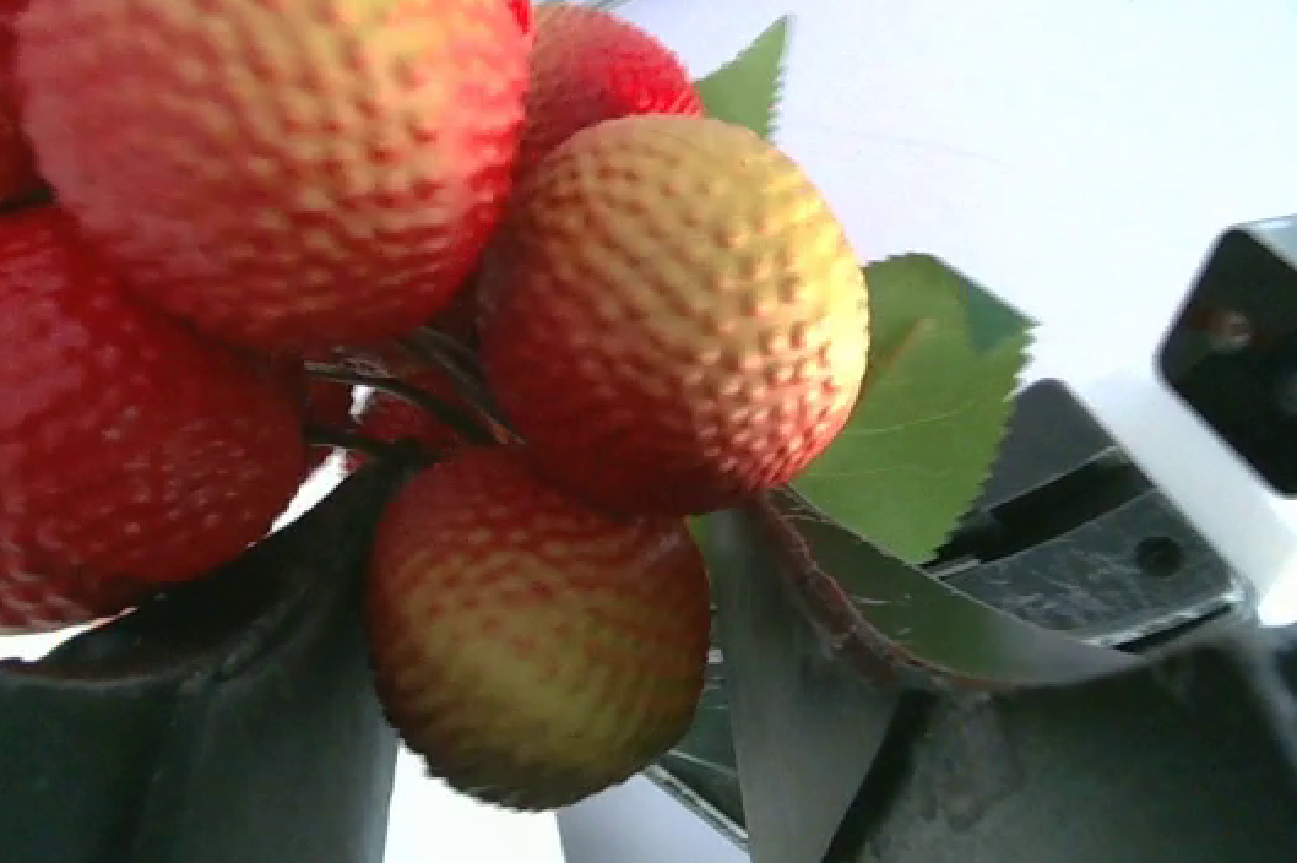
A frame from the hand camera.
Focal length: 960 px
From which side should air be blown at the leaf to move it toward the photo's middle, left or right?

right

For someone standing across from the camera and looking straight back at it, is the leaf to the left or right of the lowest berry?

left

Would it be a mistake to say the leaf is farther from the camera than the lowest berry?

no

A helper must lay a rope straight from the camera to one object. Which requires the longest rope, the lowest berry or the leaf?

the leaf

